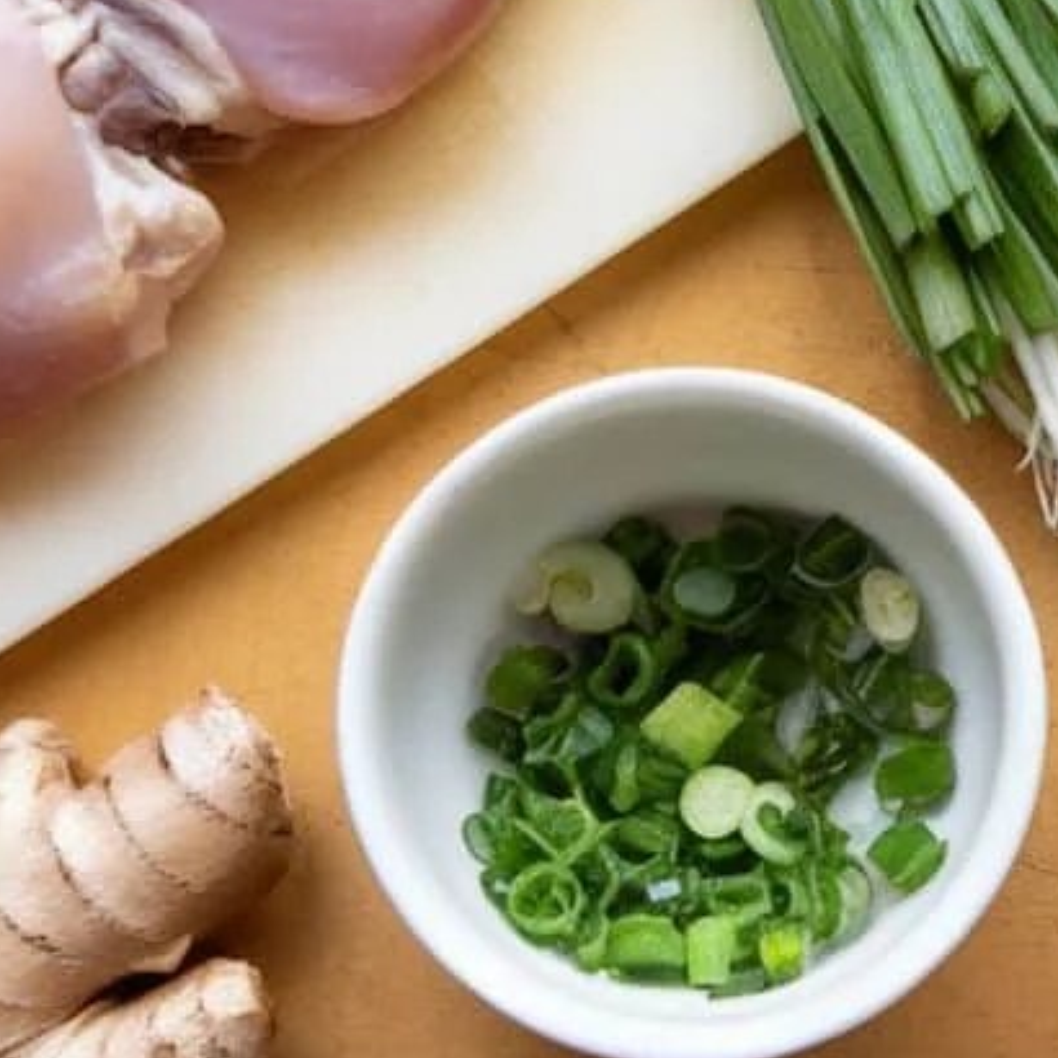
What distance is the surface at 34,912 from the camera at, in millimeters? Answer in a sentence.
Seen from the camera, the surface at 34,912 lies at a depth of 713 millimeters.
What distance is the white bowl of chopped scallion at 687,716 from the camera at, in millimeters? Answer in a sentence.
Seen from the camera, the white bowl of chopped scallion at 687,716 lies at a depth of 722 millimeters.
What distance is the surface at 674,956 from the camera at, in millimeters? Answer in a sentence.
Seen from the camera, the surface at 674,956 lies at a depth of 706 millimeters.
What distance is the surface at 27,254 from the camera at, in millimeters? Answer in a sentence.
Seen from the camera, the surface at 27,254 lies at a depth of 718 millimeters.
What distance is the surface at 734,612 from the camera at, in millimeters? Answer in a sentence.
Seen from the camera, the surface at 734,612 lies at a depth of 729 millimeters.
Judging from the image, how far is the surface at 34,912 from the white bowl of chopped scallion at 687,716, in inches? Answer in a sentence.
The straight-line distance between the surface at 34,912 and the white bowl of chopped scallion at 687,716 is 3.8 inches.
